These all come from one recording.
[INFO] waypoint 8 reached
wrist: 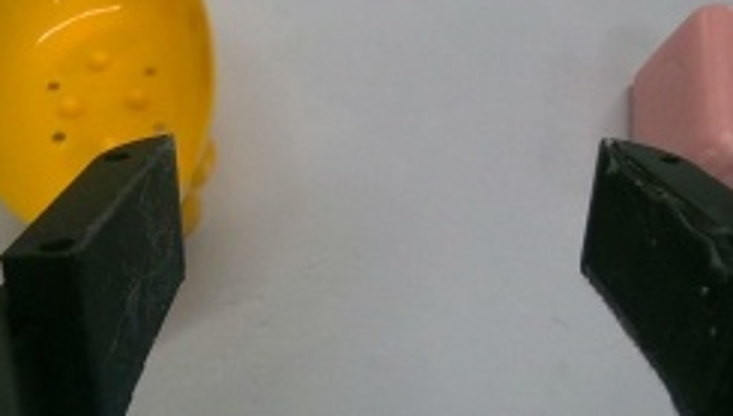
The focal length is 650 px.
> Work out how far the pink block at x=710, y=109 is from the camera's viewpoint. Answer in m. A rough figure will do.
0.23 meters.
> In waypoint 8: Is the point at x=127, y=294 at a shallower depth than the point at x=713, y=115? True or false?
True.
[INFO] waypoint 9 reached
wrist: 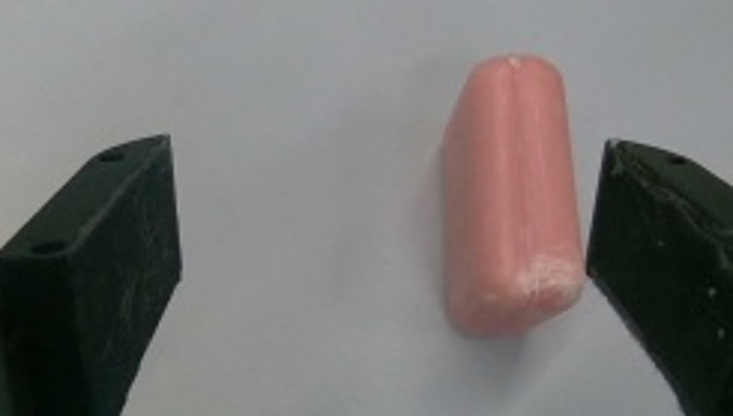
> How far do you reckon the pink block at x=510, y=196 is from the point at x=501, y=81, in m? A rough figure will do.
0.04 meters.
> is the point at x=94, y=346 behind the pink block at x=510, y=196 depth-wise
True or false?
False.
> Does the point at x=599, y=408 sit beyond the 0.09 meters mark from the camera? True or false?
True.
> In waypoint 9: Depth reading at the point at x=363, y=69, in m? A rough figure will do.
0.25 meters.
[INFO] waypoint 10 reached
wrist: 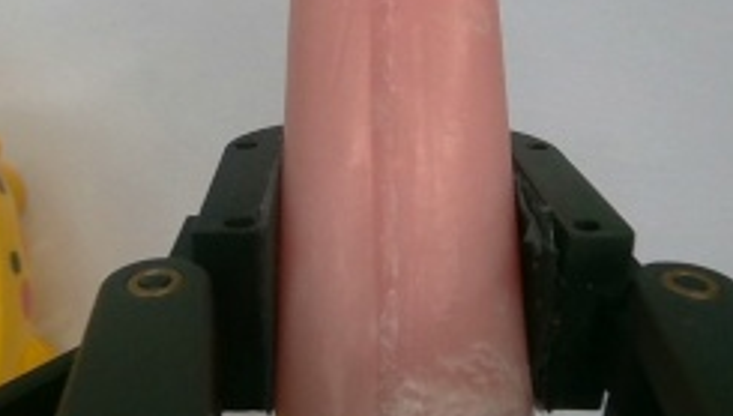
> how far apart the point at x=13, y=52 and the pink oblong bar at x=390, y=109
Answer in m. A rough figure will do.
0.18 meters.
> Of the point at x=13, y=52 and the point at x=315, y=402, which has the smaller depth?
The point at x=315, y=402.
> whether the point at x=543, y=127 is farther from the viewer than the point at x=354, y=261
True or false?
True.
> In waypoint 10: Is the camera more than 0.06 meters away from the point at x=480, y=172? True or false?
True.
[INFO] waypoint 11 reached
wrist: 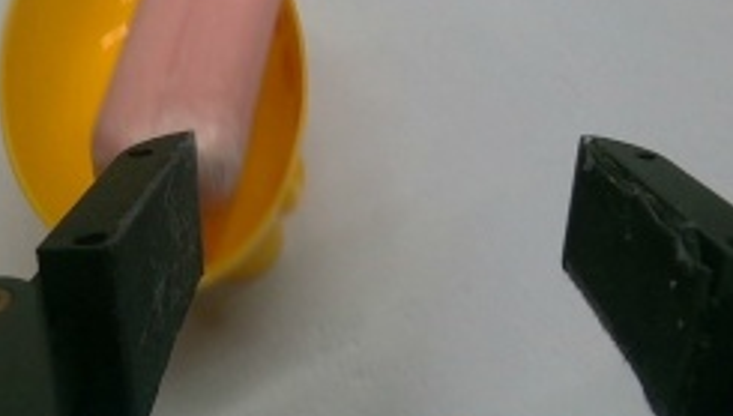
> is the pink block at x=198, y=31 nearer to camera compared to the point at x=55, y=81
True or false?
True.
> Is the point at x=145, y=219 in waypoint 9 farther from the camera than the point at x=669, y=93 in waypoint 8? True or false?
False.
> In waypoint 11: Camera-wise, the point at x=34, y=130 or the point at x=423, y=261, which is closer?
The point at x=34, y=130.
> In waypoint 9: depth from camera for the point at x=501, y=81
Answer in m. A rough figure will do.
0.19 meters.
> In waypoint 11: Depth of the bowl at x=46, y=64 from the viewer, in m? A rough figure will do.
0.17 meters.
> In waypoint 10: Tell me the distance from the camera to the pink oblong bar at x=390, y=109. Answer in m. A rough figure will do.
0.09 meters.
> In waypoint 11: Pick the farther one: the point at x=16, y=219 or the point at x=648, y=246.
The point at x=16, y=219.
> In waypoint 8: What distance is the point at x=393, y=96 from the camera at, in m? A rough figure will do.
0.27 meters.
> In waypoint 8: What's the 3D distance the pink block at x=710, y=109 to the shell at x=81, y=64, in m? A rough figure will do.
0.22 meters.
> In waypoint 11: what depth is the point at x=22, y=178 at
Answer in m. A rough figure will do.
0.13 meters.
